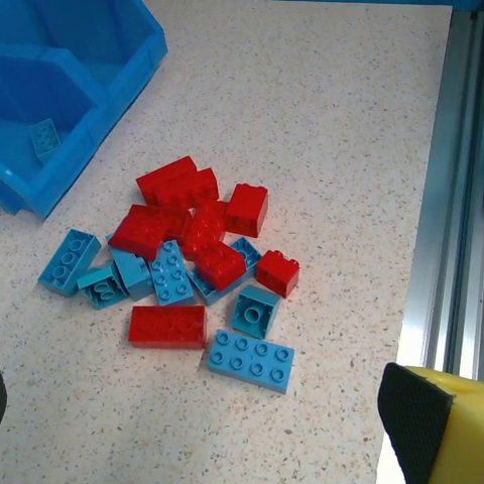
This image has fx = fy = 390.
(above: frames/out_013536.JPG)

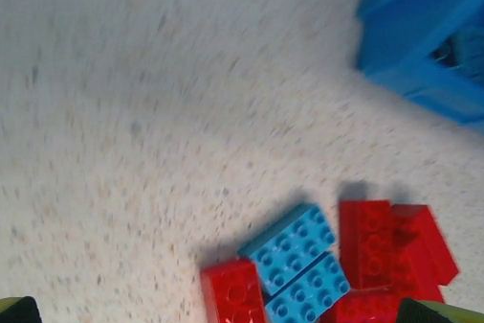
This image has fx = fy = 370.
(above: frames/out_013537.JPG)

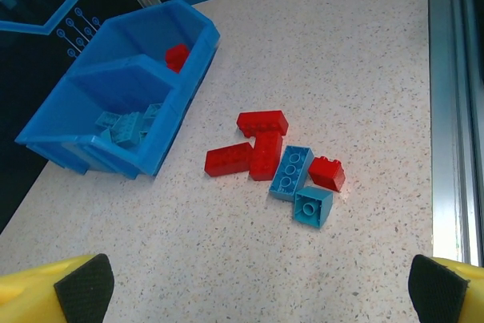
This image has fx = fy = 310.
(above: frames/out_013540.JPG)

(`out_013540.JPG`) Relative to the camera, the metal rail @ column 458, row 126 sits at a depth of 0.338 m.
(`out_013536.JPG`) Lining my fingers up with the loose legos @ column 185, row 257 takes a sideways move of 0.006 m to the left.
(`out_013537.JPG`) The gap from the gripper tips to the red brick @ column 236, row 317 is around 0.144 m.
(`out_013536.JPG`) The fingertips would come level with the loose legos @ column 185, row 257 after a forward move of 0.265 m.
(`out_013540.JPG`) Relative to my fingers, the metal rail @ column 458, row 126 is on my right.
